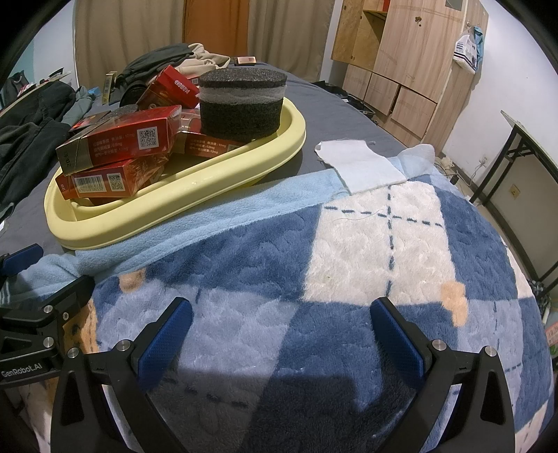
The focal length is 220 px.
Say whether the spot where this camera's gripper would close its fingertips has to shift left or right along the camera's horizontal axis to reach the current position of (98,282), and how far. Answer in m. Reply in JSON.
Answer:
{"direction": "left", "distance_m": 0.143}

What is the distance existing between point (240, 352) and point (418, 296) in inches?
5.48

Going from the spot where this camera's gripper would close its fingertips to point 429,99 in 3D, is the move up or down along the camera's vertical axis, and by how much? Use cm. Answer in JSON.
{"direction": "up", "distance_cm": 100.0}

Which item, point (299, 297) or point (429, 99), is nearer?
point (299, 297)

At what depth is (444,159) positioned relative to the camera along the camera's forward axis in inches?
52.21

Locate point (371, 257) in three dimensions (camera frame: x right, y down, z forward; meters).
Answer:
(0.073, 0.017, 0.165)

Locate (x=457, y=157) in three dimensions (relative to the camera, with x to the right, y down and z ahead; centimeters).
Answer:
(147.0, -65.5, 127.8)

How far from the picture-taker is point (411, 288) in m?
0.149

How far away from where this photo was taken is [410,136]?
1316mm

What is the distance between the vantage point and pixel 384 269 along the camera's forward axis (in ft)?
0.524

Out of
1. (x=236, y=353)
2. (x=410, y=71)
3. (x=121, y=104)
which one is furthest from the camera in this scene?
(x=410, y=71)

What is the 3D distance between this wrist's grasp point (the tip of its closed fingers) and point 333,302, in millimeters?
37

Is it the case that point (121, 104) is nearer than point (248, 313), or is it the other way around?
point (248, 313)

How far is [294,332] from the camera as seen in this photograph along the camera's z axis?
0.125 metres

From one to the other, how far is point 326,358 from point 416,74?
5.878 feet

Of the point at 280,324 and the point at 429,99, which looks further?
the point at 429,99

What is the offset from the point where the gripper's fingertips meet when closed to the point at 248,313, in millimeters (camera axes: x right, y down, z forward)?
(-21, 12, 1)

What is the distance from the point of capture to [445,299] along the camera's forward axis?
0.141 metres

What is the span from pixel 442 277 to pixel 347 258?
0.318 feet

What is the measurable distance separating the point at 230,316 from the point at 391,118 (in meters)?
1.857

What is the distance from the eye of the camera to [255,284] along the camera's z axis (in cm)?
14.2

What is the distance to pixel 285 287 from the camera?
0.143 meters

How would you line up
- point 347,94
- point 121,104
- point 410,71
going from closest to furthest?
point 121,104
point 410,71
point 347,94

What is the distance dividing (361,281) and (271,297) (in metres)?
0.068

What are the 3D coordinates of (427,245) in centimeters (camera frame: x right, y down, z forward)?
(14.2, 0.9, 17.6)

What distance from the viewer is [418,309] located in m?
0.137

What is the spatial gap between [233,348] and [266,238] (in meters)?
0.082
